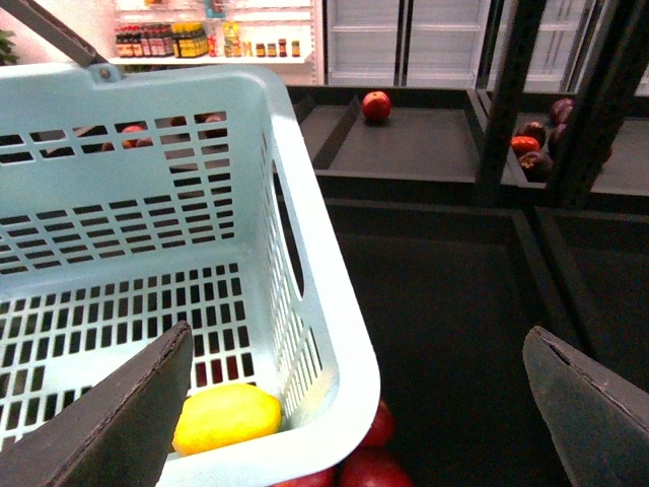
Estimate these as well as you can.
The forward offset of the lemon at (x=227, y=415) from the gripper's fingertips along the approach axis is 11 centimetres.
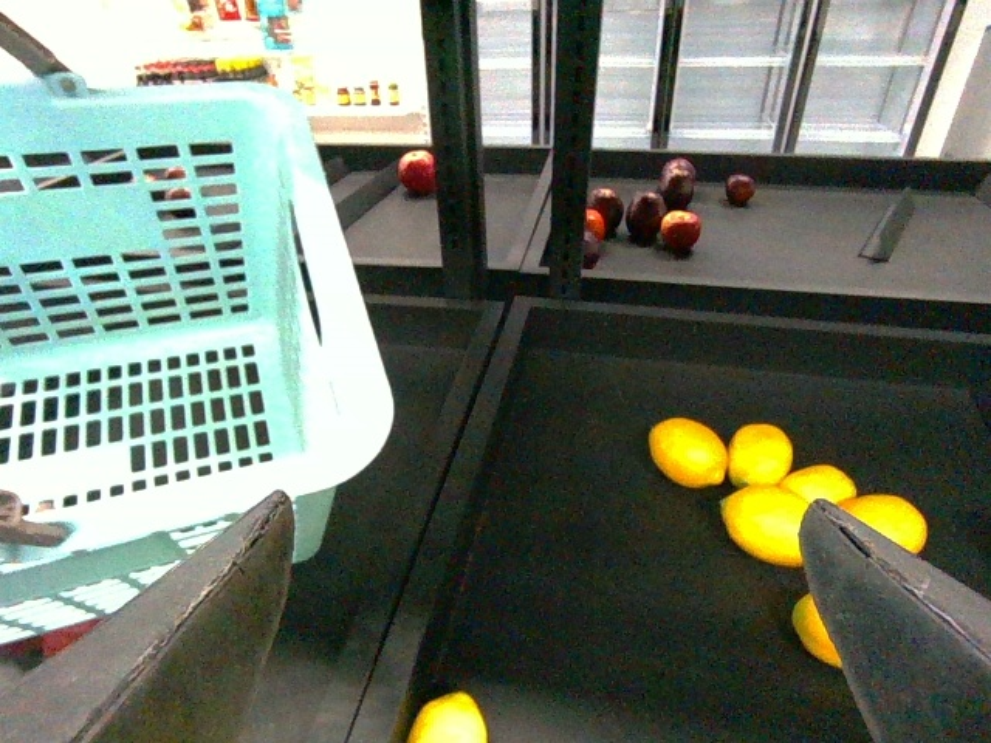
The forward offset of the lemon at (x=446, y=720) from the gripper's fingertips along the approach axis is 17 centimetres.
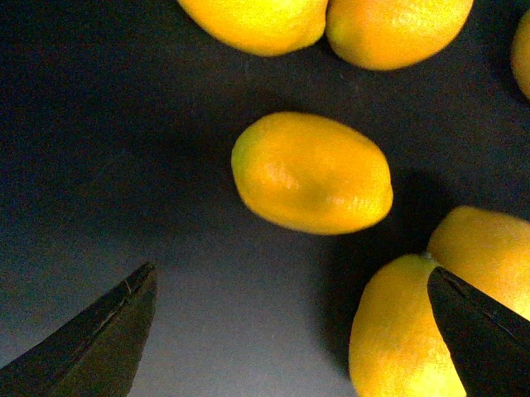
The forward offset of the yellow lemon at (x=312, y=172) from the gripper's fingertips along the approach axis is 5 centimetres.
